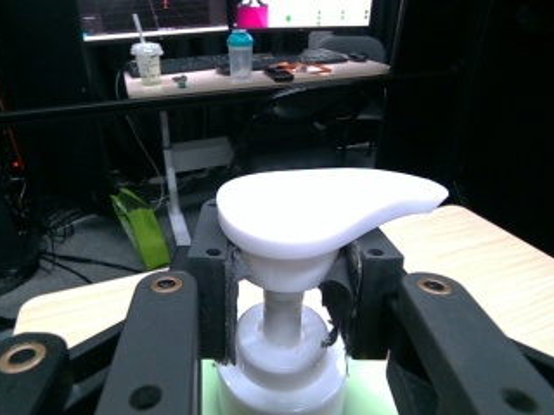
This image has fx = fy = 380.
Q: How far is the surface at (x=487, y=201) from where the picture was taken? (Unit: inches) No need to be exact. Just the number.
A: 60
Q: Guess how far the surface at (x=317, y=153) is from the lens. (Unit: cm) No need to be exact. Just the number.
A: 154
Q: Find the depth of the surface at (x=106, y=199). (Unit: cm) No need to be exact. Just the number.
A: 151
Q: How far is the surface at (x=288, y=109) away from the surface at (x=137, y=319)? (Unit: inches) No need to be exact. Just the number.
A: 48
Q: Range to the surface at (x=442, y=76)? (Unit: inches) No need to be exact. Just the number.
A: 54
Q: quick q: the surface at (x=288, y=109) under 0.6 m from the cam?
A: No
